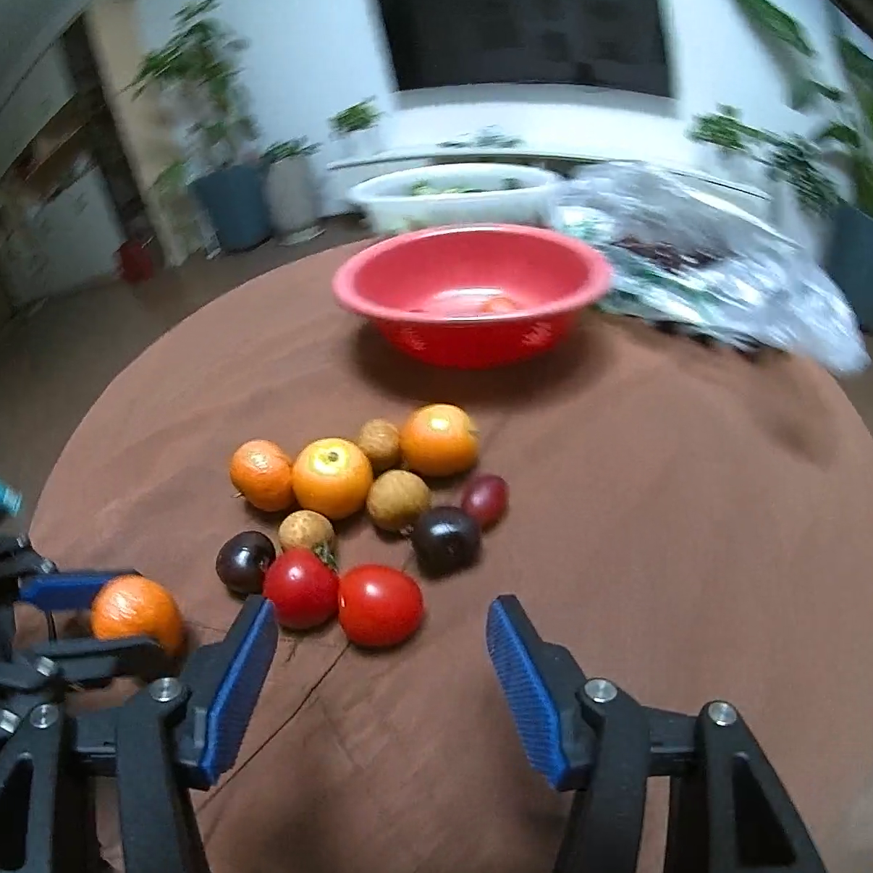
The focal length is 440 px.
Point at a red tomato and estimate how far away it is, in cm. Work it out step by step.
Pixel: (378, 610)
Endpoints: (339, 605), (423, 605)
Span in pixels = 423 - 339 = 84 px
Real span: about 3.1 cm
Depth = focal length * real span / span in pixels = 440 * 3.1 / 84 = 16.2 cm
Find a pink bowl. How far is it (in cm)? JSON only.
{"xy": [471, 294], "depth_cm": 34.6}
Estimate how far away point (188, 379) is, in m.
0.348
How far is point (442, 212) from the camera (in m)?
0.343
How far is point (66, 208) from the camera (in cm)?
248.3
